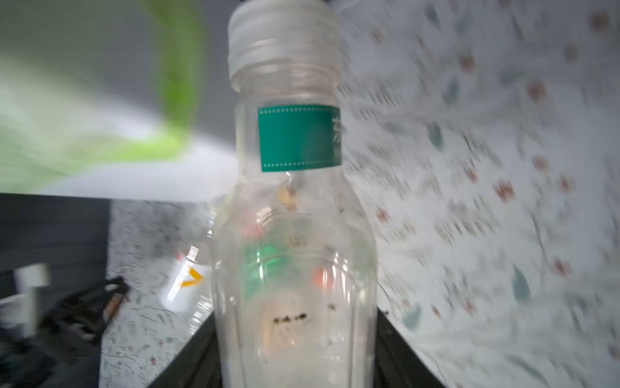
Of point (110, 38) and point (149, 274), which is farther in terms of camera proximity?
point (149, 274)

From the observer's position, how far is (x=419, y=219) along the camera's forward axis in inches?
10.74

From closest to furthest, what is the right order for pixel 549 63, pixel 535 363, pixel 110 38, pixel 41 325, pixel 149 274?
pixel 110 38, pixel 535 363, pixel 549 63, pixel 41 325, pixel 149 274

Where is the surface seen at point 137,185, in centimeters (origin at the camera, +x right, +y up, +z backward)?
(-19.7, 0.4, -26.5)

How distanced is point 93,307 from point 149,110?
33.9 cm

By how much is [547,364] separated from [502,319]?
0.043 m

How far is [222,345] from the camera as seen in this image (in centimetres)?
5.8

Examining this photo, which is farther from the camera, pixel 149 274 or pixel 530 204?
pixel 149 274

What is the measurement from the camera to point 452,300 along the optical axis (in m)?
0.247

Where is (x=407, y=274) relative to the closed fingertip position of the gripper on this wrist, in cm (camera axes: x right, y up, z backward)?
(13.7, -4.9, -17.8)

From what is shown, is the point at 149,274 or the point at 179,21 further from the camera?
the point at 149,274

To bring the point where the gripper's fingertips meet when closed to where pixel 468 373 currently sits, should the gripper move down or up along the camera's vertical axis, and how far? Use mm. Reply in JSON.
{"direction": "down", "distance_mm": 135}

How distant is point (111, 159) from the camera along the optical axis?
179mm

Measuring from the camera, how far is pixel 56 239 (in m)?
0.598

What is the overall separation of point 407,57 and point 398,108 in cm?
6.9

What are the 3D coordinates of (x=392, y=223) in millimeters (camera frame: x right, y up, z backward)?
(123, -42, -288)

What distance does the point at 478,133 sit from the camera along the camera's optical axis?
0.834 feet

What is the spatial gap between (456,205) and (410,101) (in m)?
0.140

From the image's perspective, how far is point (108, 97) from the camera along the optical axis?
0.125 metres

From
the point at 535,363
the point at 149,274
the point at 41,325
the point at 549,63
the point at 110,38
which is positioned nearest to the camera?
the point at 110,38

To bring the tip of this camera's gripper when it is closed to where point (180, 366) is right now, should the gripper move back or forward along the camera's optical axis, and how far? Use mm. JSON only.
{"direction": "back", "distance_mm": 30}

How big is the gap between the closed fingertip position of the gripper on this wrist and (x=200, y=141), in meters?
0.151

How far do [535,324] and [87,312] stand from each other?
548mm

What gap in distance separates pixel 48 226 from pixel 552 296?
0.999m

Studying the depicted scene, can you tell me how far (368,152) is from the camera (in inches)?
12.36

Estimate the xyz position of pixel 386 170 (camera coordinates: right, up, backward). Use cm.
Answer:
(12.0, 2.4, -29.9)

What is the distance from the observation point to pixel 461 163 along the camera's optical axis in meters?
0.259
